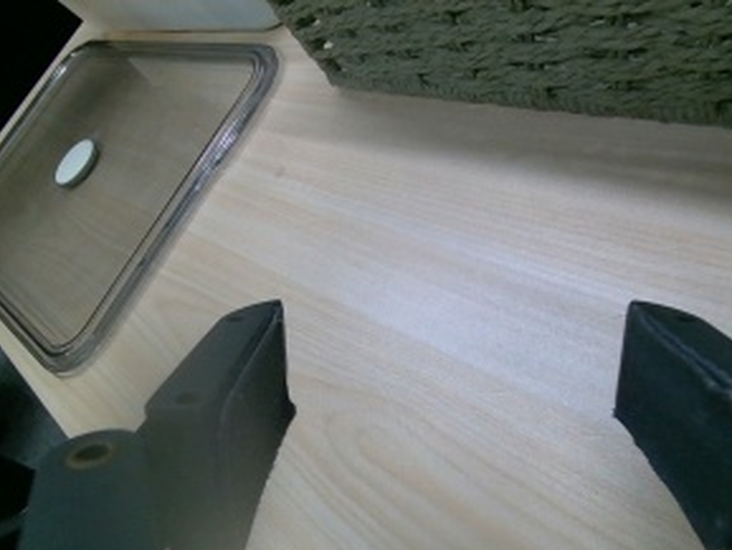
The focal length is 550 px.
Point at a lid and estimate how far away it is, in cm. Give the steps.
Position in the image: (74, 204)
Edges: (0, 314), (180, 47)
Span in the image = √((180 - 0)² + (314 - 47)²) = 322 px
Physical span ≈ 20.3 cm
Depth = focal length · physical span / span in the image = 550 · 20.3 / 322 = 34.7 cm
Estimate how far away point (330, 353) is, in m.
0.191
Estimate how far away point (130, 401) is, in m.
0.235
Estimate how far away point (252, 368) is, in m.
0.082
